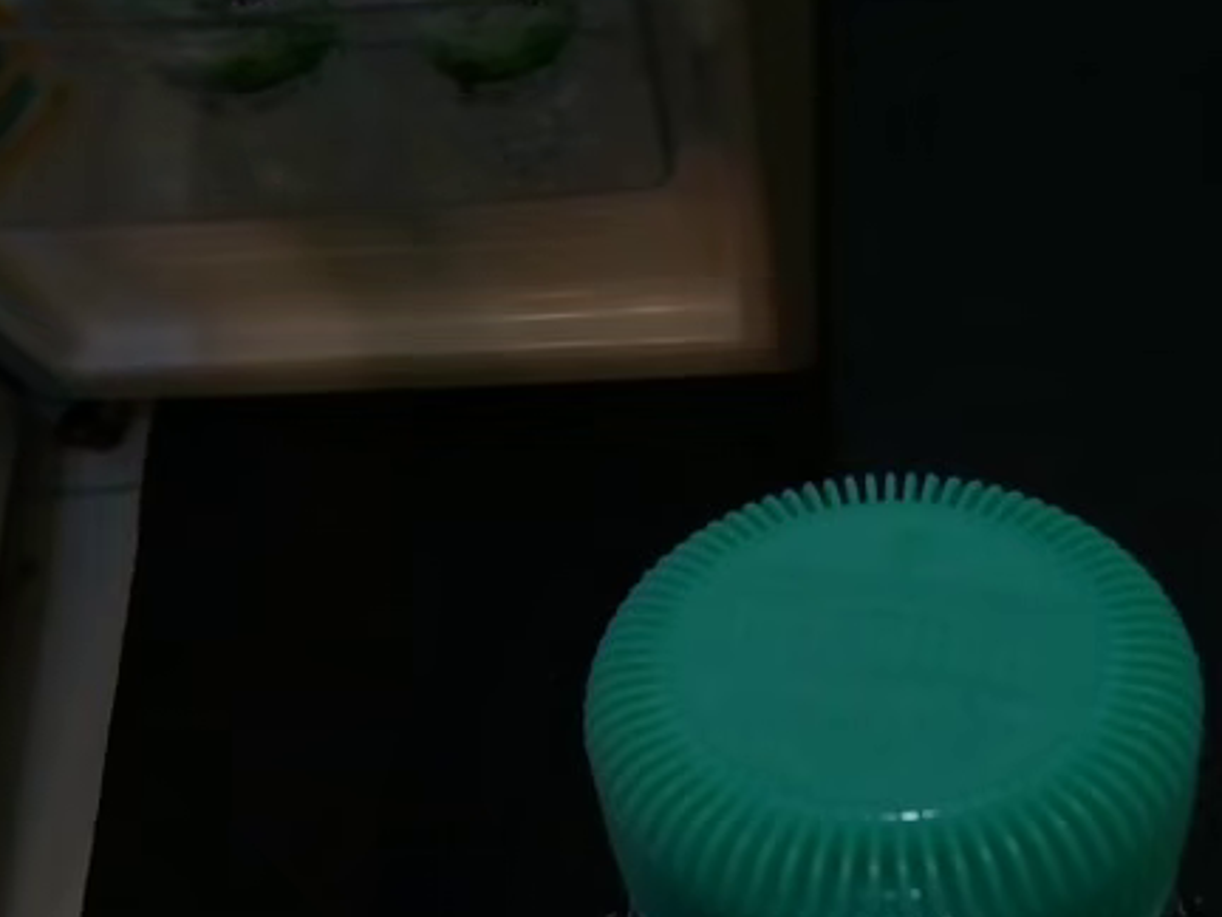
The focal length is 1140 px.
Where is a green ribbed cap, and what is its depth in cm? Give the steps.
Position in the image: (898, 706)
Opposite edges: (595, 774), (1195, 774)
Apparent span = 1195 - 595 = 600 px
Real span ~ 3.5 cm
Distance = focal length * real span / apparent span = 1140 * 3.5 / 600 = 6.7 cm
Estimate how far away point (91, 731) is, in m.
0.653
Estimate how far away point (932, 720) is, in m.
0.063
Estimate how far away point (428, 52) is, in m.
0.363
